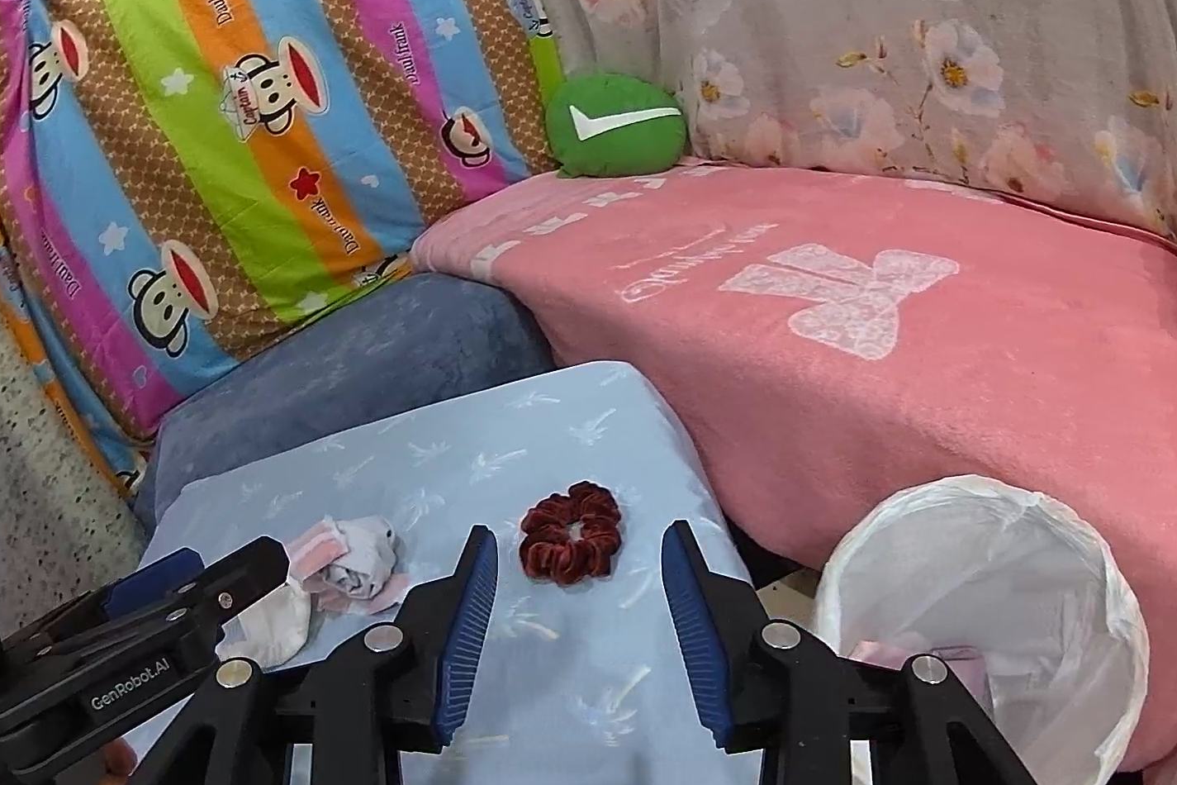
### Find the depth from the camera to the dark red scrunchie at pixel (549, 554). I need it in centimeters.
The distance between the lens and the dark red scrunchie at pixel (549, 554) is 33.5 centimeters.

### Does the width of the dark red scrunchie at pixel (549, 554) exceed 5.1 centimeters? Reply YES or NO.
YES.

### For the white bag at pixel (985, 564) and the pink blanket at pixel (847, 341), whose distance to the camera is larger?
Between the white bag at pixel (985, 564) and the pink blanket at pixel (847, 341), the one lying at greater depth is the pink blanket.

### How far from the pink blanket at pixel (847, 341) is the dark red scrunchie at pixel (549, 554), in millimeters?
The vector from the dark red scrunchie at pixel (549, 554) to the pink blanket at pixel (847, 341) has a length of 313 millimeters.

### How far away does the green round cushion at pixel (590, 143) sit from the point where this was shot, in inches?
The estimated depth of the green round cushion at pixel (590, 143) from the camera is 44.7 inches.

